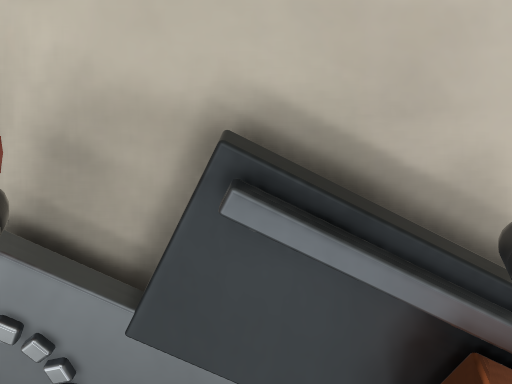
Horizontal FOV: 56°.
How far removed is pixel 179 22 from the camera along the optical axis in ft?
0.545

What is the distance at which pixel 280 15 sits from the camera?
0.532 feet

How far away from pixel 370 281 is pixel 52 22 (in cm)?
14.4

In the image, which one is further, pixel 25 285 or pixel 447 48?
pixel 25 285

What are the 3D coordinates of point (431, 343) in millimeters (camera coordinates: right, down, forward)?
(69, 60, 190)

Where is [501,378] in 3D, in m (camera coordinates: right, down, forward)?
(0.085, 0.064, 0.167)

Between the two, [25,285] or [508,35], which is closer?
[508,35]

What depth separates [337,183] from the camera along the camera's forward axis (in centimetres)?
18.7

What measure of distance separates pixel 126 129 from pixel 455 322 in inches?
5.54

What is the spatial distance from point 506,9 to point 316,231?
94 millimetres

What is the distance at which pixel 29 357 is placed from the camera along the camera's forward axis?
209mm

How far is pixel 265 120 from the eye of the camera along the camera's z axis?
179 millimetres

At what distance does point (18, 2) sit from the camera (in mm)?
168

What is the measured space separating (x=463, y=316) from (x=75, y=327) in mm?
155

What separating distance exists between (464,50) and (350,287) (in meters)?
0.092

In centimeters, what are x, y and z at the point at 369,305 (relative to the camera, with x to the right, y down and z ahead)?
(4.3, 4.3, 18.5)

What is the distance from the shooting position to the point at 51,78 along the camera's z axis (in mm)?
179

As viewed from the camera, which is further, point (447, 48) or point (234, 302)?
point (234, 302)

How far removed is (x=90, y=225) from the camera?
207mm

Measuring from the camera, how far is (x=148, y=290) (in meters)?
0.191

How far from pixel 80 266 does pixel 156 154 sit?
0.060 m
